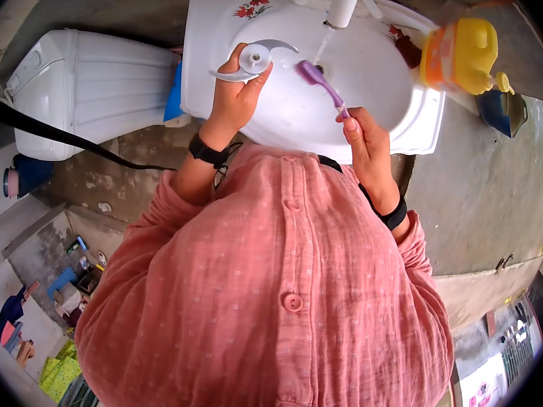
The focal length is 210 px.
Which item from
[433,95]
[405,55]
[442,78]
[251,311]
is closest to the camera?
[251,311]

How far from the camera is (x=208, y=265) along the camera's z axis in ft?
0.518

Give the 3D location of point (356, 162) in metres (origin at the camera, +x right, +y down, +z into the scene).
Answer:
(0.108, -0.051, 0.245)

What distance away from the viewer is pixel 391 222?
0.268m

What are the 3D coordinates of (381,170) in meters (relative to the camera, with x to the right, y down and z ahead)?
(0.140, -0.040, 0.237)

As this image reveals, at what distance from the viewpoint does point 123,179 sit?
4.626ft

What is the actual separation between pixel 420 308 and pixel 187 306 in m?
0.223

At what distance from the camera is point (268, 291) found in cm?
15.3

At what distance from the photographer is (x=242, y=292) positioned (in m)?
0.151

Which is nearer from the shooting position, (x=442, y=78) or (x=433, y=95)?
(x=442, y=78)

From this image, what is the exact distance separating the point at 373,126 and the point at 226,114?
176 millimetres

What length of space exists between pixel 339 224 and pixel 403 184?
124.4 centimetres

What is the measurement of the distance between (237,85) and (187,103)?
27.0cm

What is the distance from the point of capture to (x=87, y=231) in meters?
1.506

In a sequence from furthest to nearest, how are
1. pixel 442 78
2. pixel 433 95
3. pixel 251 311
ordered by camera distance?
1. pixel 433 95
2. pixel 442 78
3. pixel 251 311

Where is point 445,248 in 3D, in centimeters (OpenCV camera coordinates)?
(151.2, 41.6, 130.5)

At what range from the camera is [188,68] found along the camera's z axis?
36.2 centimetres

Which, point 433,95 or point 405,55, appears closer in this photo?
point 405,55

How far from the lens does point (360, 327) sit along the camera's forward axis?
13.4cm

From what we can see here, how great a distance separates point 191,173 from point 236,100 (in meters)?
0.120

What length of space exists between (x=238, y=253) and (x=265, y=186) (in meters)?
0.086

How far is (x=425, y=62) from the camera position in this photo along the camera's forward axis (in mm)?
263
